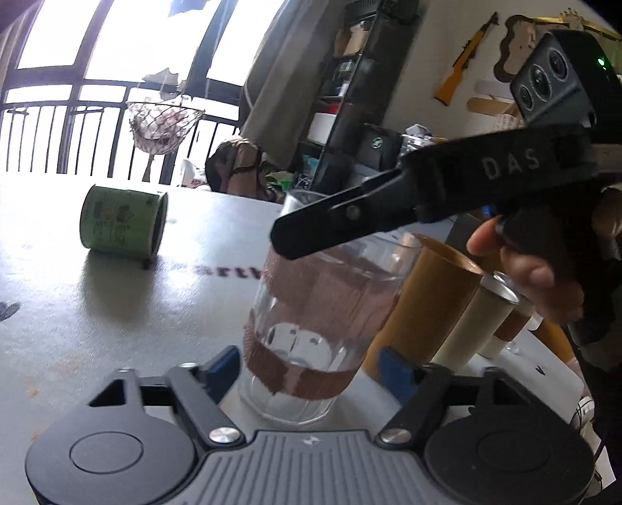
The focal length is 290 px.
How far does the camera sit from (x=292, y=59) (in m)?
1.48

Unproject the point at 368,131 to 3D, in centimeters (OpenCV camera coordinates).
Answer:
(29.3, -78.4, 133.3)

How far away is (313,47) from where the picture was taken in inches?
58.03

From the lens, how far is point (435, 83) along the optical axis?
131.9 cm

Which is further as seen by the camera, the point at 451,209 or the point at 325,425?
the point at 325,425

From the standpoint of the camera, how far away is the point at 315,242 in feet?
0.31

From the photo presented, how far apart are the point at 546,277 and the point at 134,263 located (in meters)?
0.33

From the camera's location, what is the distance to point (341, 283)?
118 millimetres

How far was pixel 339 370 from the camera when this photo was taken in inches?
5.30

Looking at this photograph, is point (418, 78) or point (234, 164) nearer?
point (234, 164)

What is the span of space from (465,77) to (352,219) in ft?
6.16

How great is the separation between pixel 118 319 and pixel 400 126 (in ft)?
5.57

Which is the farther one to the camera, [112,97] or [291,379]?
[112,97]

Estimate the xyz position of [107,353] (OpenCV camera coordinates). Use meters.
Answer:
(-0.136, 0.047, 0.154)

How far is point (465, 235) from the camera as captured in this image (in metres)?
0.99

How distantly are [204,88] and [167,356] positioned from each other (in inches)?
79.98

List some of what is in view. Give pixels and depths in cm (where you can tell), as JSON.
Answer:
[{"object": "table", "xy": [97, 310], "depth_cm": 18.0}, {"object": "window", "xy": [127, 43]}]

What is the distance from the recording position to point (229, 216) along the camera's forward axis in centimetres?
46.8
